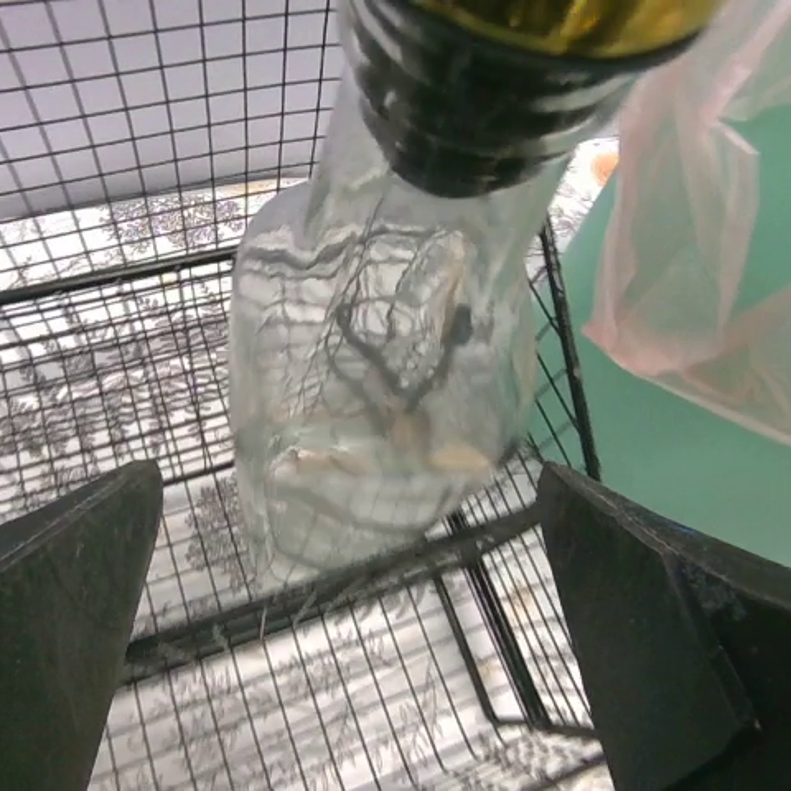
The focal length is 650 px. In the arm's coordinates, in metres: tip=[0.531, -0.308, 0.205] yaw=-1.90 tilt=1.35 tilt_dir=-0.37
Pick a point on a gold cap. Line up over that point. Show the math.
Gold cap: at (587, 28)
Going straight down, the gripper lands at: (350, 479)
Gap right in the image ≈ 0.000 m
Gap up in the image ≈ -0.004 m
Image right, in the arm's axes = (cos(yaw), sin(yaw)) = (cos(-1.90), sin(-1.90)) = (-0.323, -0.946)
Image up, in the arm's axes = (-sin(yaw), cos(yaw)) = (0.946, -0.323)
Move = gap right × image right + gap up × image up = 0.000 × (-0.323, -0.946) + (-0.004) × (0.946, -0.323) = (-0.004, 0.001) m
Goal = tip + move = (0.531, -0.308) + (-0.004, 0.001) = (0.527, -0.307) m
Length of the move = √((-0.004)² + 0.001²) = 0.004 m
Already lined up (within 0.02 m)? 0.004 < 0.02, so yes
